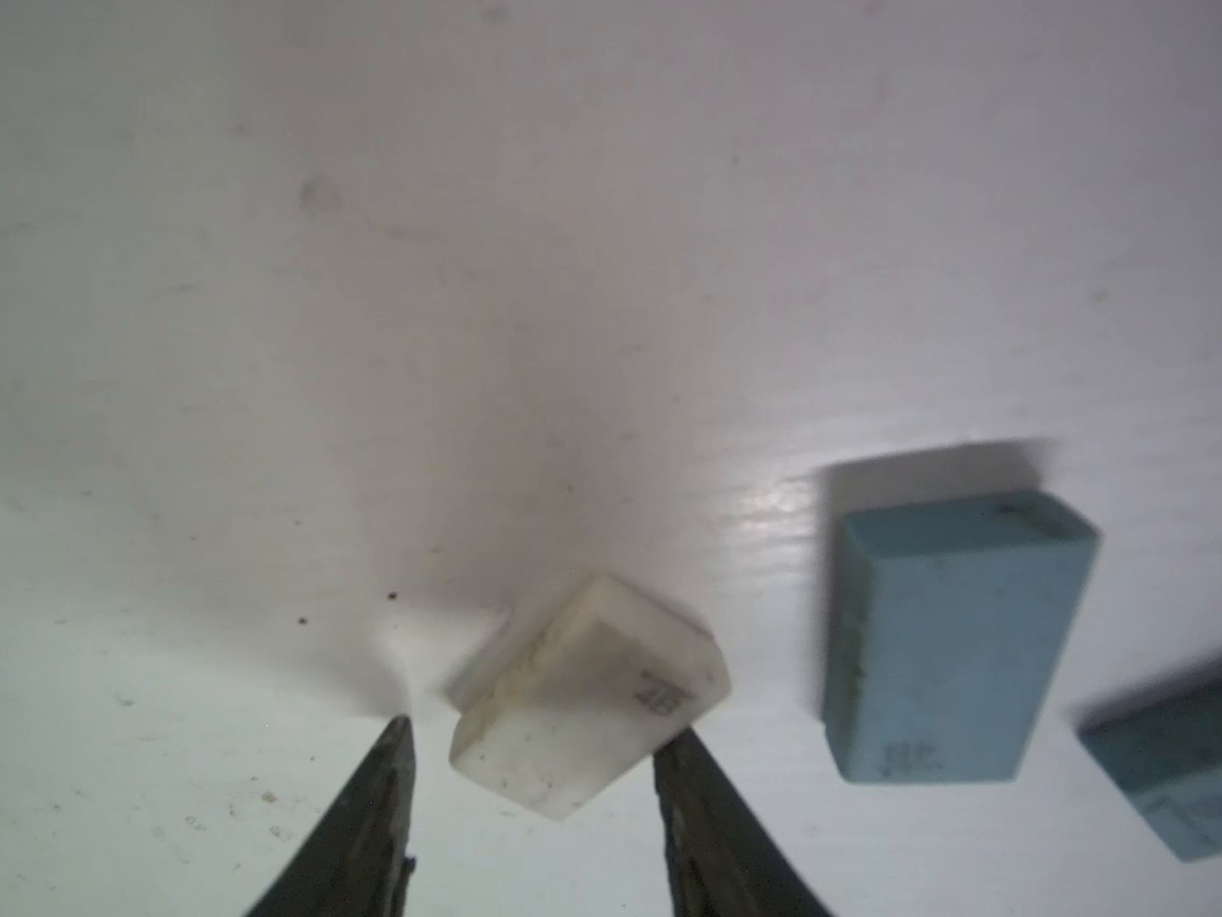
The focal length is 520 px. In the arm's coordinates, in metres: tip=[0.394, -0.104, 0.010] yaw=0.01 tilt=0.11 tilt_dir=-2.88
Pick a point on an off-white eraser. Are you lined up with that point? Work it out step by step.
Off-white eraser: pixel (619, 673)
Where the gripper would land: (538, 743)
Gap right in the picture ≈ 0.013 m
Gap up in the picture ≈ 0.028 m
Picture right, in the arm's axes = (cos(yaw), sin(yaw)) = (cos(0.01), sin(0.01)) = (1.000, 0.010)
Picture up, in the arm's axes = (-sin(yaw), cos(yaw)) = (-0.010, 1.000)
Move = gap right × picture right + gap up × picture up = 0.013 × (1.000, 0.010) + 0.028 × (-0.010, 1.000) = (0.013, 0.028) m
Target = tip + move = (0.394, -0.104) + (0.013, 0.028) = (0.407, -0.076) m
Distance to move = √(0.013² + 0.028²) = 0.031 m
Lined up (within 0.02 m)? 0.031 ≥ 0.02, so no
